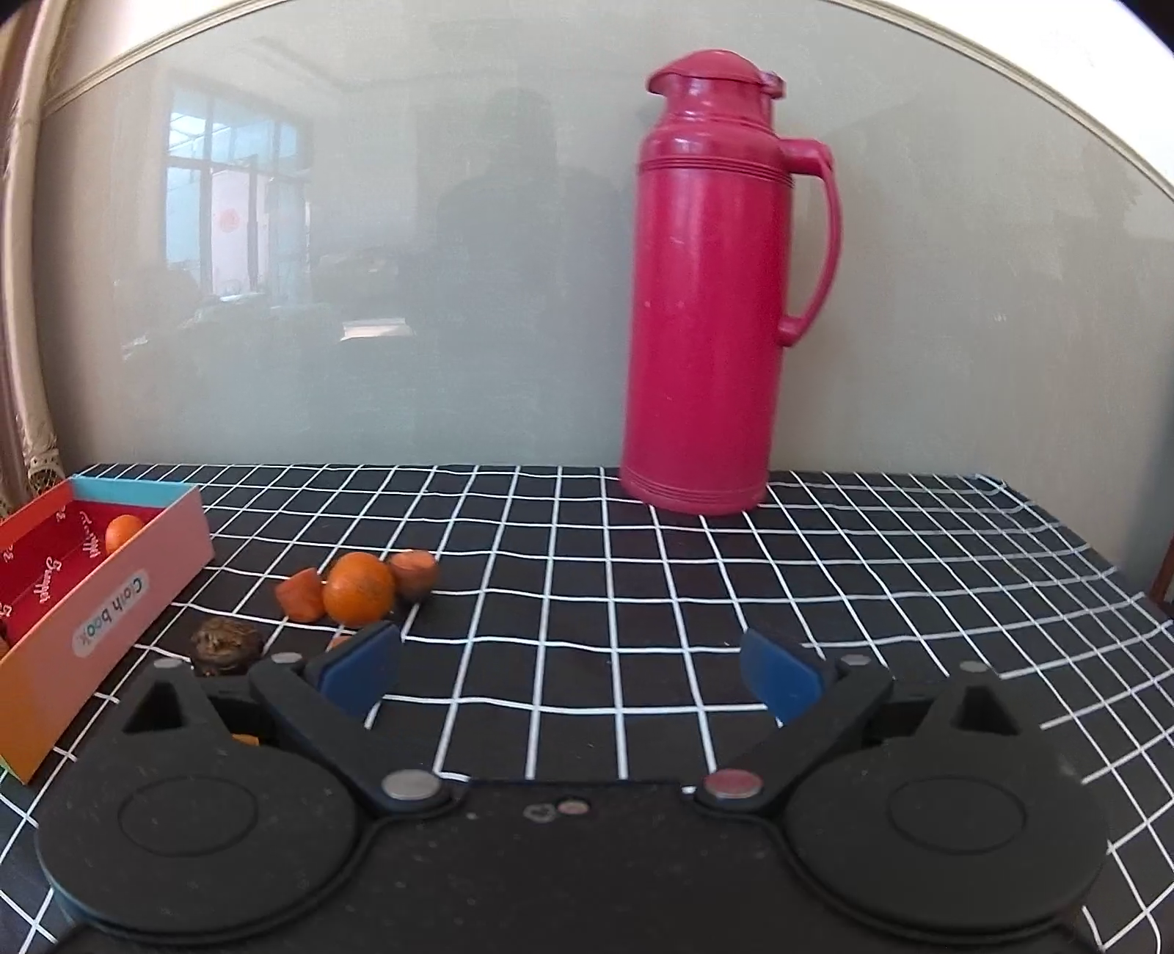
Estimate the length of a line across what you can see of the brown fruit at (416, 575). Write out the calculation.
True size ≈ 2.9 cm
Endpoints: (408, 550), (424, 598)
Apparent size = √((424 − 408)² + (598 − 550)²) = 51 px
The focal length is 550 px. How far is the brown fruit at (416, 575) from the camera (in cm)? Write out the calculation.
Distance = focal length × true size / apparent size = 550 × 2.9 / 51 = 31.3 cm
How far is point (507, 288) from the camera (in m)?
0.465
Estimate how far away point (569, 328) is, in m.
0.480
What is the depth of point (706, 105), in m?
0.317
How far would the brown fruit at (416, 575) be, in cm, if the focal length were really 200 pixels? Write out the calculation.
Distance = focal length × true size / apparent size = 200 × 2.9 / 51 = 11.4 cm
